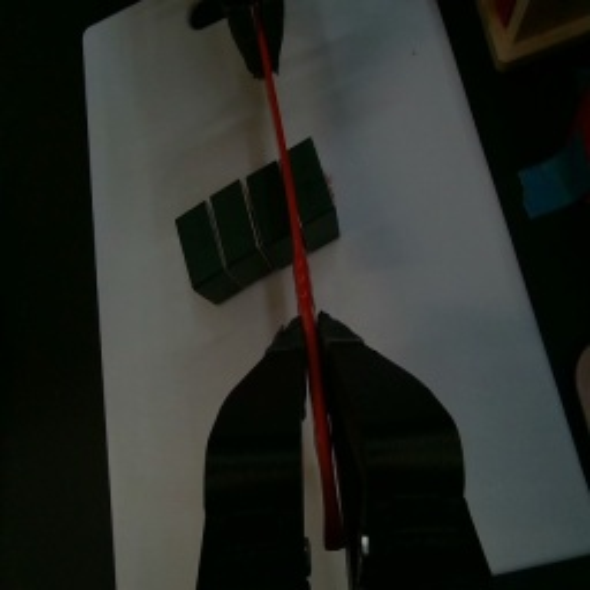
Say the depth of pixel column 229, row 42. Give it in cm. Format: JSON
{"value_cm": 29.8}

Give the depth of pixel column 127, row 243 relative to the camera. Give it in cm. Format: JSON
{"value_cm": 27.7}

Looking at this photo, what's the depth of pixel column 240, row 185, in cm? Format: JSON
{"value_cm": 22.6}

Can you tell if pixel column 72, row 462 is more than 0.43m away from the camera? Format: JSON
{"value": false}

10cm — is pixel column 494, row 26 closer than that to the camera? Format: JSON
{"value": false}

